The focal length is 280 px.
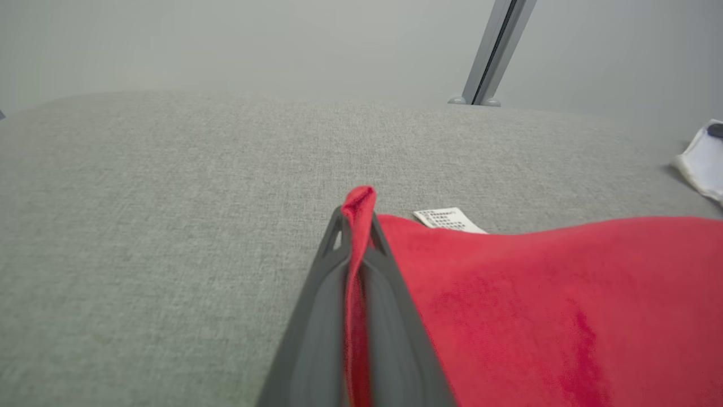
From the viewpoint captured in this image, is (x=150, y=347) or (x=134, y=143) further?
(x=134, y=143)

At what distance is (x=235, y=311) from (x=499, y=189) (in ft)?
0.524

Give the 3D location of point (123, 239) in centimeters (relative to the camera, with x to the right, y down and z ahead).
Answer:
(-11.4, 2.2, 12.9)

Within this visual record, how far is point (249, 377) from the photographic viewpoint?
93 mm

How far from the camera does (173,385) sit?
0.294 feet

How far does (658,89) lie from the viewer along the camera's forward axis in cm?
54.8

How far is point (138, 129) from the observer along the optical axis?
203mm

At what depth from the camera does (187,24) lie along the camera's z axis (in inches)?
17.45

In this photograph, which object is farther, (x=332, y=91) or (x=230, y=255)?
(x=332, y=91)

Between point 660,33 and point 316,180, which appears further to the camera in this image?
point 660,33

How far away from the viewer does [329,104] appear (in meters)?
0.249

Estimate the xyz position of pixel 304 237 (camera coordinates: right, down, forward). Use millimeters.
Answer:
(-28, 21, 136)

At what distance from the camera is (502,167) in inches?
7.58

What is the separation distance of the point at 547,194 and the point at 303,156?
159mm

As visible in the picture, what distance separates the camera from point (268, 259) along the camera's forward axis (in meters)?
0.127

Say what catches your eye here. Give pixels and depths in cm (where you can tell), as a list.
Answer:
- care label (449, 220): 15.0 cm
- garment (536, 306)

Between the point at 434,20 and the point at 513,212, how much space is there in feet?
1.406

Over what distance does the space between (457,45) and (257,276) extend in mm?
526
